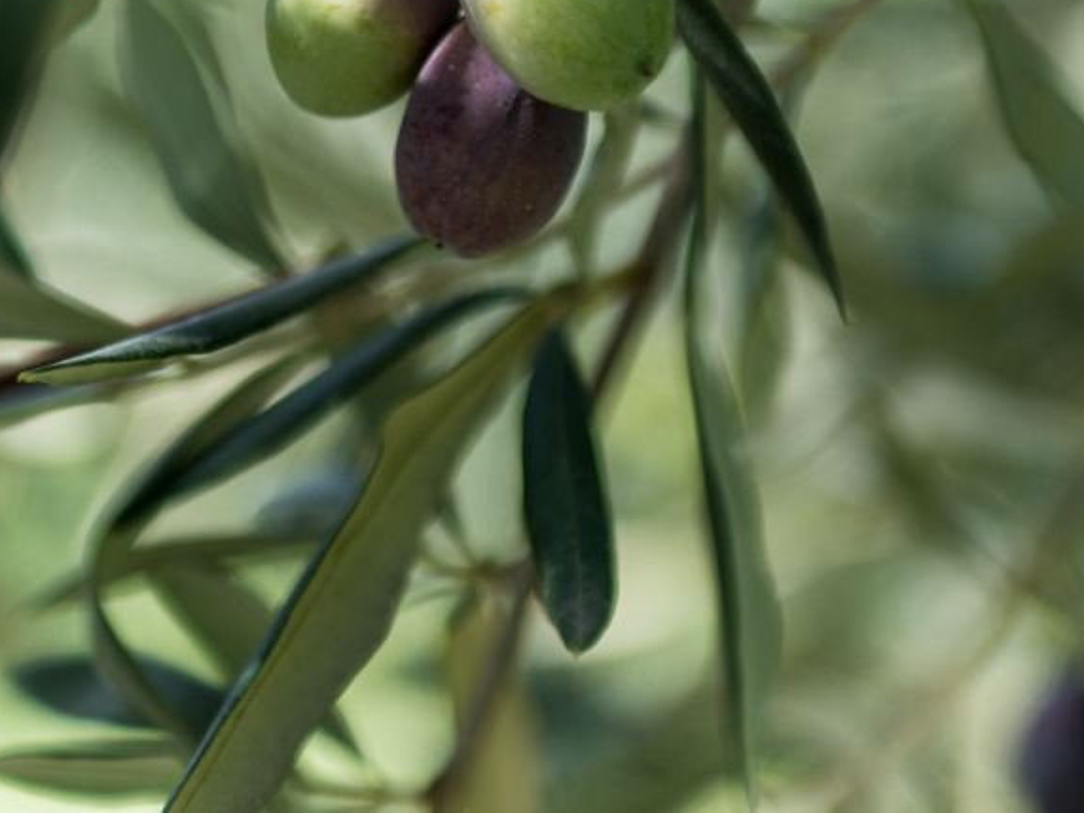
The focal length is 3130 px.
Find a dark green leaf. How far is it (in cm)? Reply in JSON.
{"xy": [728, 505], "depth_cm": 27.1}
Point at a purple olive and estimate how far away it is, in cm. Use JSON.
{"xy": [482, 152], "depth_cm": 24.3}
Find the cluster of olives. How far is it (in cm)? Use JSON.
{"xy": [474, 25], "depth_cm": 23.3}
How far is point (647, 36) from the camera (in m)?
0.224
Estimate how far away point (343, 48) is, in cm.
24.1
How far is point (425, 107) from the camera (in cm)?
24.5
